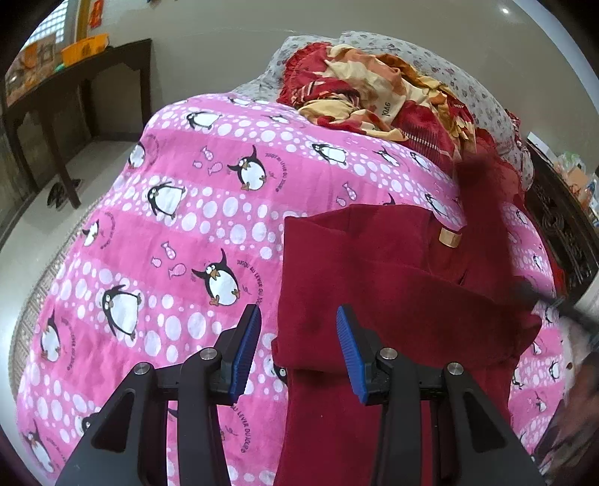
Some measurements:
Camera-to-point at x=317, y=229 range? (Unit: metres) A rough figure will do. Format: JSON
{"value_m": 0.22}

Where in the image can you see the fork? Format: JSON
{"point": null}

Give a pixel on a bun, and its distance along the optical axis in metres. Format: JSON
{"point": null, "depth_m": null}

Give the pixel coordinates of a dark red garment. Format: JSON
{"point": [374, 284]}

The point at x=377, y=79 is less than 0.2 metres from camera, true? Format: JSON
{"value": false}

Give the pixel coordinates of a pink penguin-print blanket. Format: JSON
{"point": [210, 209]}

